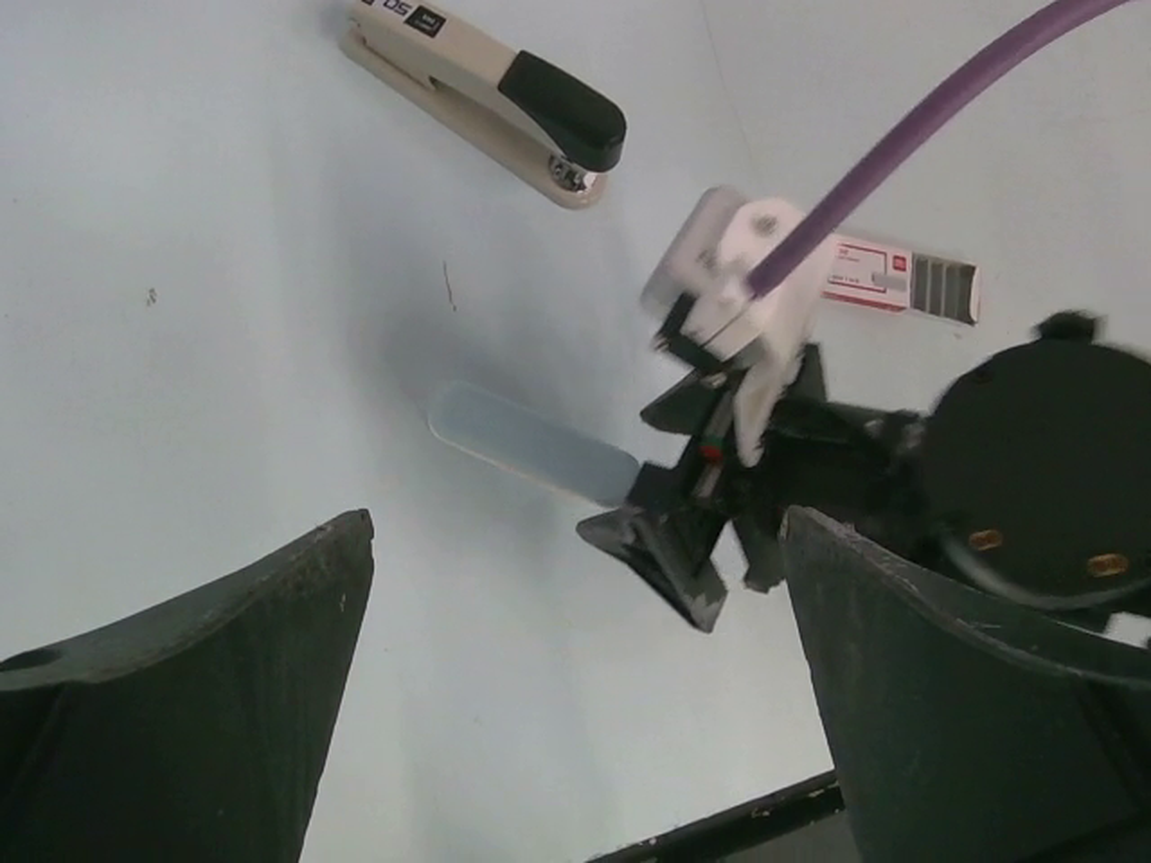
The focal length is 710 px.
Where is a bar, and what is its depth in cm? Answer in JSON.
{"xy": [531, 446], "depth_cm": 33.1}
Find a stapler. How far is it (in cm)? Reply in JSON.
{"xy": [484, 97], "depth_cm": 35.0}
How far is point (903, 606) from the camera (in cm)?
9.6
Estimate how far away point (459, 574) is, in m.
0.36
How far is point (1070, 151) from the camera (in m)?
0.52
